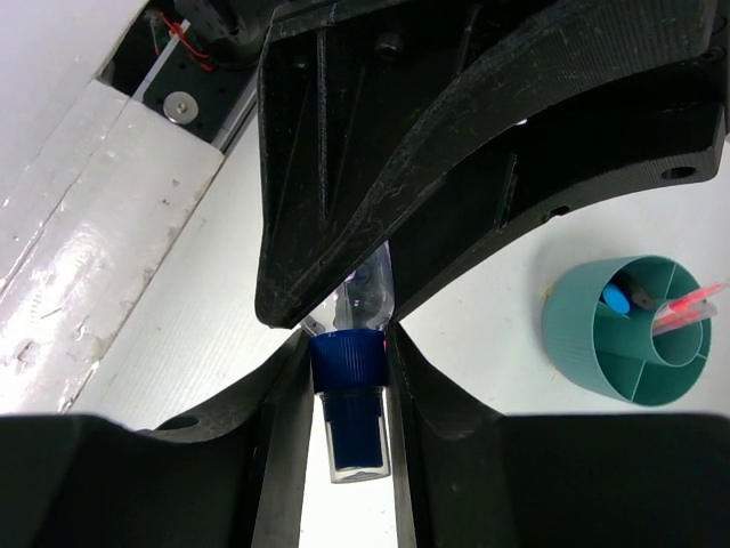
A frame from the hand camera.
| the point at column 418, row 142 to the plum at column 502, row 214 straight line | no plum in view |
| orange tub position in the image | no orange tub in this image |
